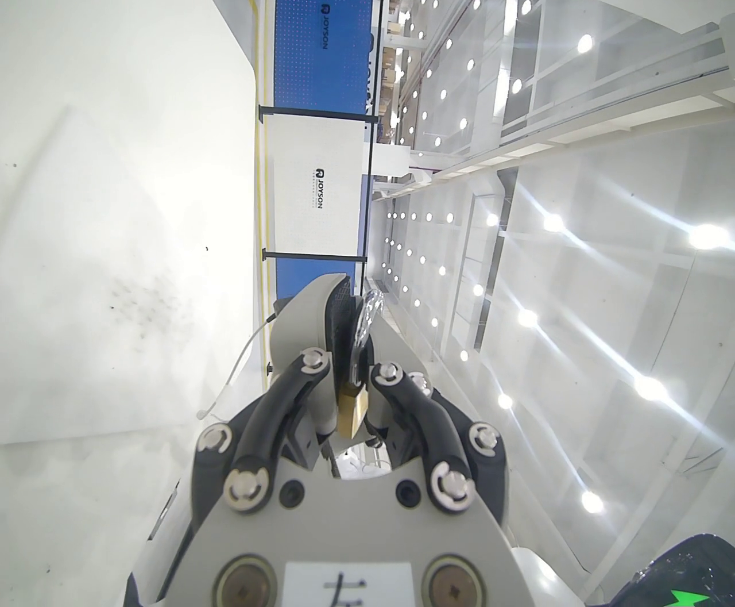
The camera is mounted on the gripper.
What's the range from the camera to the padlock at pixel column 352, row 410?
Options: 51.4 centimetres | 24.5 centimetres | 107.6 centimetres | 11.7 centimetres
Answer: 11.7 centimetres
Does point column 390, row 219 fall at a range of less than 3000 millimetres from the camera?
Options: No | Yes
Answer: No
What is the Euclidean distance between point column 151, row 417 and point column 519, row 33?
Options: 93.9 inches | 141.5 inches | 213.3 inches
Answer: 213.3 inches
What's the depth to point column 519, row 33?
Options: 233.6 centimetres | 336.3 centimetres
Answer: 336.3 centimetres
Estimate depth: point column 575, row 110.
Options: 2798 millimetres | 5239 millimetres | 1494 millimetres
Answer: 2798 millimetres
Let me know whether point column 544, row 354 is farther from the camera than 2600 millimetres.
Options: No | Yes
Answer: Yes
